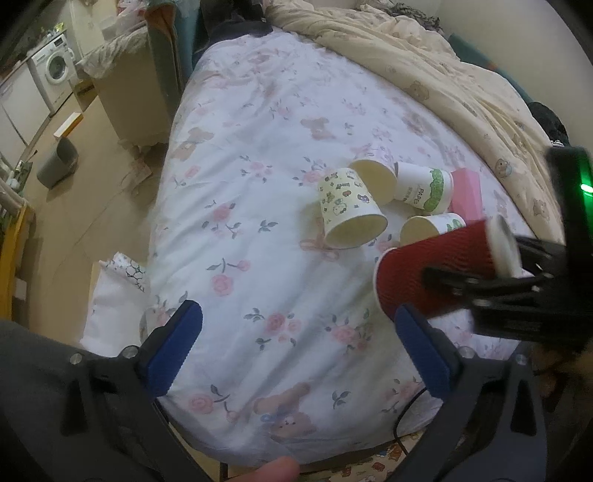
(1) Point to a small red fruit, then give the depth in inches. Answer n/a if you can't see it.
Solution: n/a
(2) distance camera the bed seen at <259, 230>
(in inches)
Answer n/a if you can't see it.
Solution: 9.6
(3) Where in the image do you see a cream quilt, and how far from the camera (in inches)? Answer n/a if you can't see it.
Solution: <426, 67>, 16.5 inches
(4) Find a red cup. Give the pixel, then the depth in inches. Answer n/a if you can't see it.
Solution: <407, 276>, 6.9 inches
